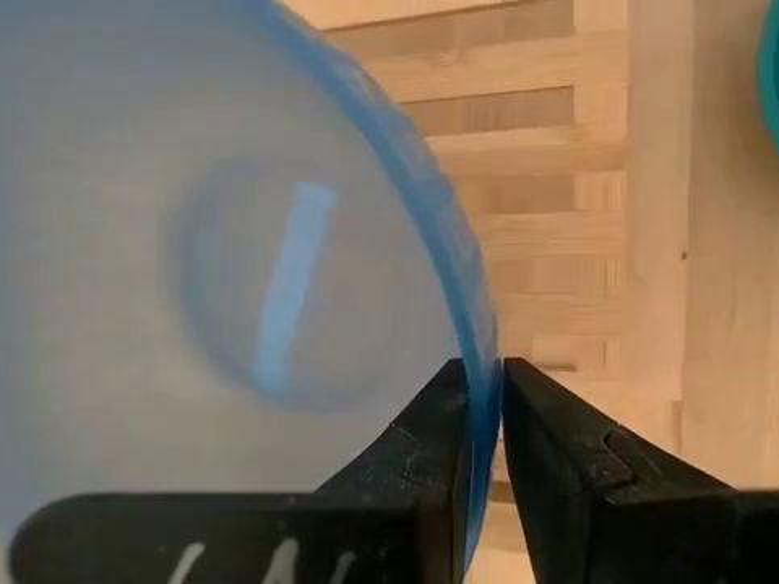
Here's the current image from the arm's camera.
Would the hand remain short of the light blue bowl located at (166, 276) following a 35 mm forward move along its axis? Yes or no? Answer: yes
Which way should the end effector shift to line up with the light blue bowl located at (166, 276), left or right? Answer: For the light blue bowl located at (166, 276), it's left.
